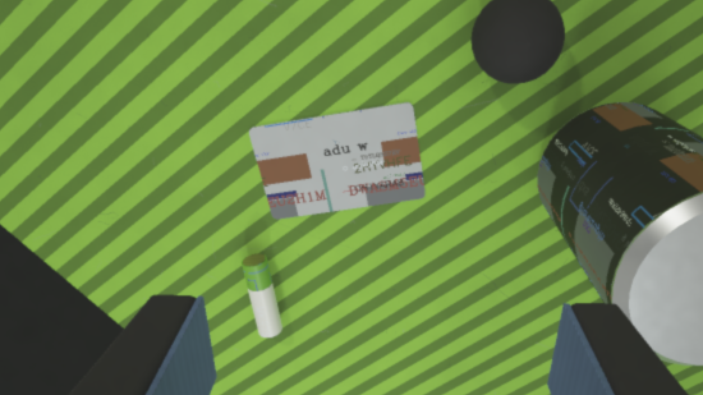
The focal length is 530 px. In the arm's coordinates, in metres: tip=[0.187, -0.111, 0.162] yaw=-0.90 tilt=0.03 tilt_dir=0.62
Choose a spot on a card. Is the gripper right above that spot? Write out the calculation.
Card: pixel (340, 161)
Where the gripper would land: (384, 96)
Gap right in the picture ≈ -0.023 m
Gap up in the picture ≈ -0.035 m
Picture right, in the arm's axes = (cos(yaw), sin(yaw)) = (cos(-0.90), sin(-0.90)) = (0.622, -0.783)
Picture up, in the arm's axes = (-sin(yaw), cos(yaw)) = (0.783, 0.622)
Move = gap right × picture right + gap up × picture up = -0.023 × (0.622, -0.783) + (-0.035) × (0.783, 0.622) = (-0.042, -0.004) m
New position = tip + move = (0.187, -0.111) + (-0.042, -0.004) = (0.145, -0.115) m
Length of the move = √((-0.042)² + (-0.004)²) = 0.042 m
Lined up (within 0.02 m)? 0.042 ≥ 0.02, so no
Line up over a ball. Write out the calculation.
Ball: pixel (518, 36)
Where the gripper would land: (384, 96)
Gap right in the picture ≈ 0.054 m
Gap up in the picture ≈ 0.035 m
Picture right, in the arm's axes = (cos(yaw), sin(yaw)) = (cos(-0.90), sin(-0.90)) = (0.622, -0.783)
Picture up, in the arm's axes = (-sin(yaw), cos(yaw)) = (0.783, 0.622)
Move = gap right × picture right + gap up × picture up = 0.054 × (0.622, -0.783) + 0.035 × (0.783, 0.622) = (0.061, -0.021) m
New position = tip + move = (0.187, -0.111) + (0.061, -0.021) = (0.248, -0.132) m
Length of the move = √(0.061² + (-0.021)²) = 0.065 m
Already lined up (within 0.02 m)? 0.065 ≥ 0.02, so no
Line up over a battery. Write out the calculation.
Battery: pixel (262, 294)
Where the gripper would land: (384, 96)
Gap right in the picture ≈ -0.068 m
Gap up in the picture ≈ -0.112 m
Picture right, in the arm's axes = (cos(yaw), sin(yaw)) = (cos(-0.90), sin(-0.90)) = (0.622, -0.783)
Picture up, in the arm's axes = (-sin(yaw), cos(yaw)) = (0.783, 0.622)
Move = gap right × picture right + gap up × picture up = -0.068 × (0.622, -0.783) + (-0.112) × (0.783, 0.622) = (-0.130, -0.016) m
New position = tip + move = (0.187, -0.111) + (-0.130, -0.016) = (0.057, -0.127) m
Length of the move = √((-0.130)² + (-0.016)²) = 0.131 m
Already lined up (within 0.02 m)? 0.131 ≥ 0.02, so no
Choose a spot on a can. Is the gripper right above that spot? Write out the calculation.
Can: pixel (669, 232)
Where the gripper would land: (384, 96)
Gap right in the picture ≈ 0.093 m
Gap up in the picture ≈ -0.016 m
Picture right, in the arm's axes = (cos(yaw), sin(yaw)) = (cos(-0.90), sin(-0.90)) = (0.622, -0.783)
Picture up, in the arm's axes = (-sin(yaw), cos(yaw)) = (0.783, 0.622)
Move = gap right × picture right + gap up × picture up = 0.093 × (0.622, -0.783) + (-0.016) × (0.783, 0.622) = (0.045, -0.083) m
New position = tip + move = (0.187, -0.111) + (0.045, -0.083) = (0.232, -0.194) m
Length of the move = √(0.045² + (-0.083)²) = 0.094 m
Lined up (within 0.02 m)? 0.094 ≥ 0.02, so no
